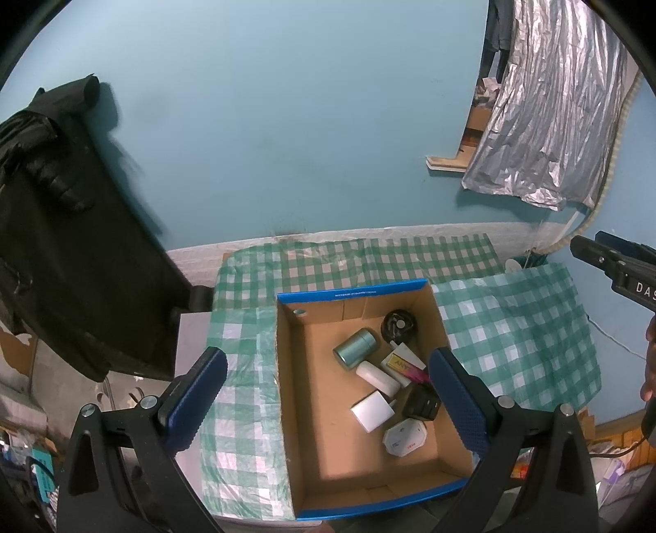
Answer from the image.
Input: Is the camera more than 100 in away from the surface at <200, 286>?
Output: No.
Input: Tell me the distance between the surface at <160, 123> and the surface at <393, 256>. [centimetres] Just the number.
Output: 88.9
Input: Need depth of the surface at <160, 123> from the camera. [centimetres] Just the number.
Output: 47.3
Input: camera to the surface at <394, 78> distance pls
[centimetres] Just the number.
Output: 46.1
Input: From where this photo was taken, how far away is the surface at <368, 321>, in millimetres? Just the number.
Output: 435
